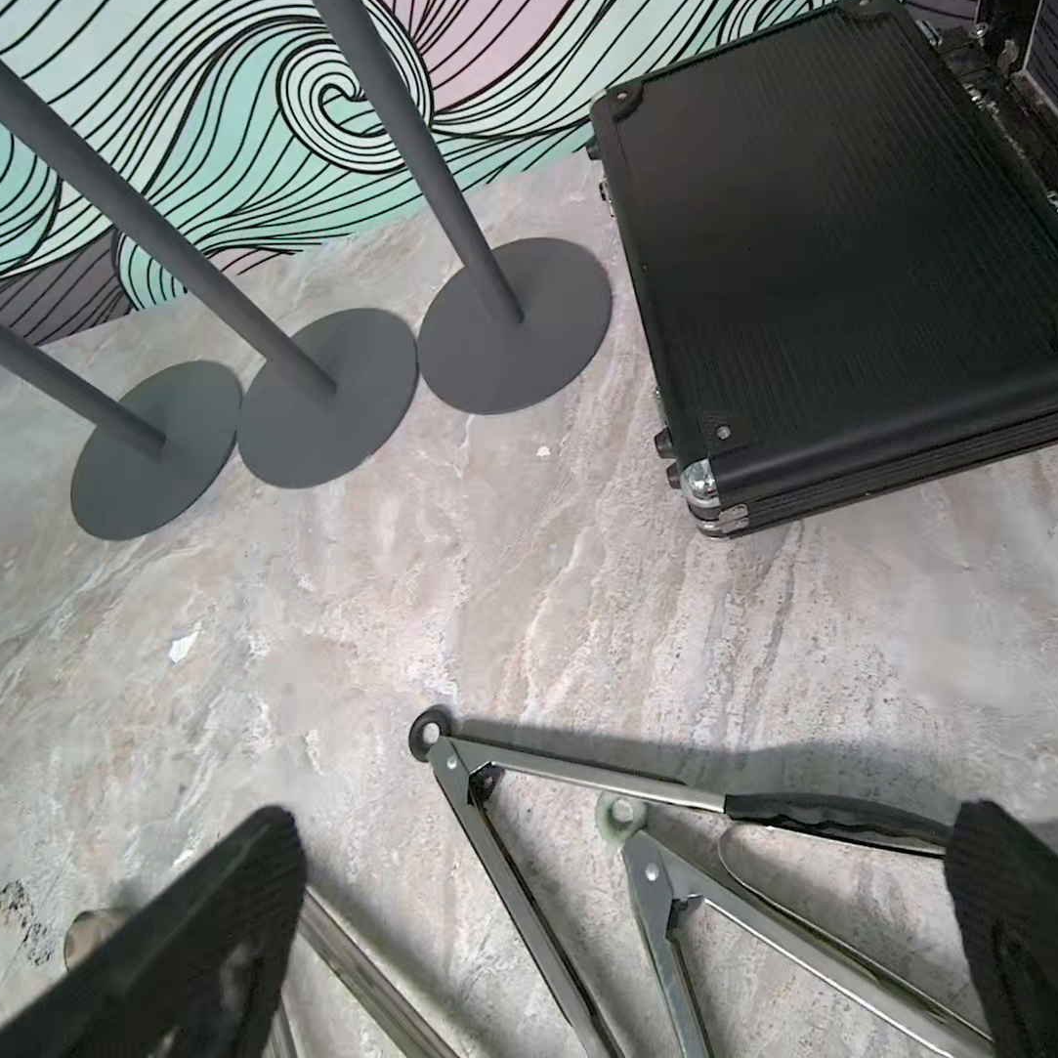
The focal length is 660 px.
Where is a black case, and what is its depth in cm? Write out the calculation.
Position in the image: (890, 331)
Opposite edges: (642, 316), (1044, 191)
Span in the image = √((1044 - 642)² + (316 - 191)²) = 421 px
Actual span ≈ 20.6 cm
Distance from the camera = focal length · actual span / span in the image = 660 · 20.6 / 421 = 32.3 cm
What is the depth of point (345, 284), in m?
0.53
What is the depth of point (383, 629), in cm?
37.1
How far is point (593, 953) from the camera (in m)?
0.28
